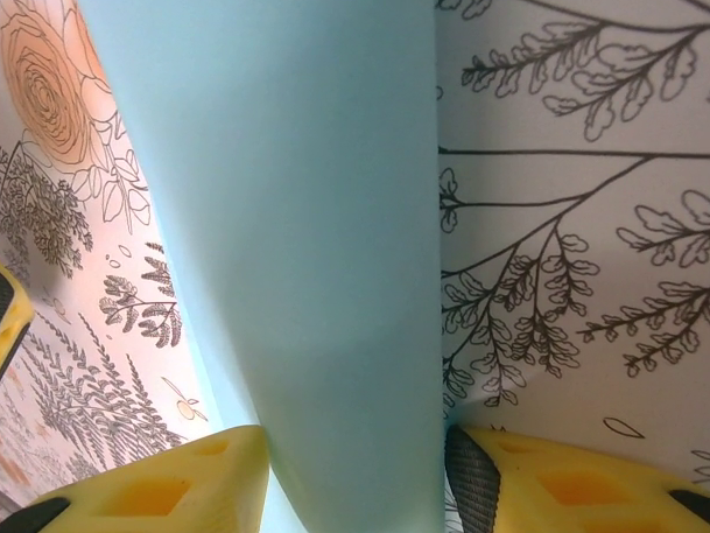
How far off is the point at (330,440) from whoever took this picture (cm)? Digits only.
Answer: 8.2
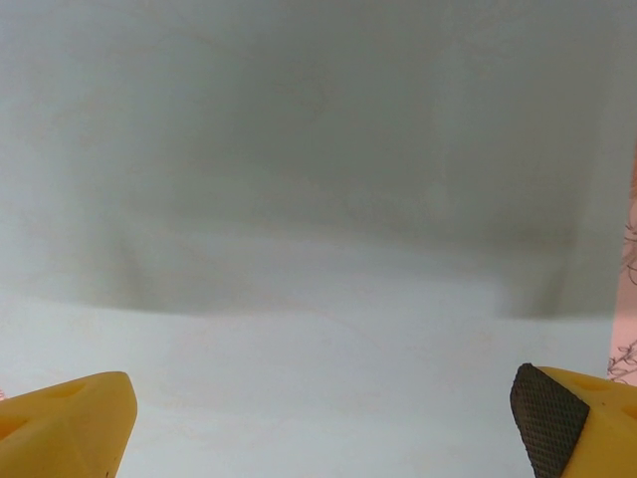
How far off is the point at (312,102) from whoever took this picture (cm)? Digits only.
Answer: 8.8
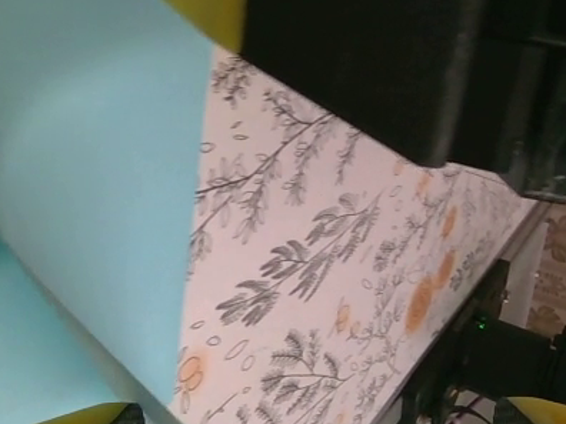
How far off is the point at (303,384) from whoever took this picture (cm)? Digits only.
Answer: 24.4
